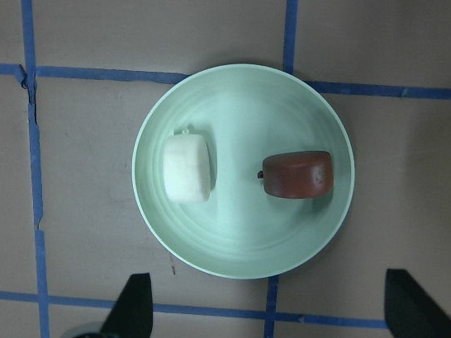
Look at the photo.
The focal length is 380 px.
- Along the direction of approach, how far does the pale green plate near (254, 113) lie ahead of the tips?
Options: 20cm | 30cm | 45cm
- 20cm
- Before grasping, in my camera's picture, do I need to go up or down to point straight at the pale green plate?
Options: up | down
- up
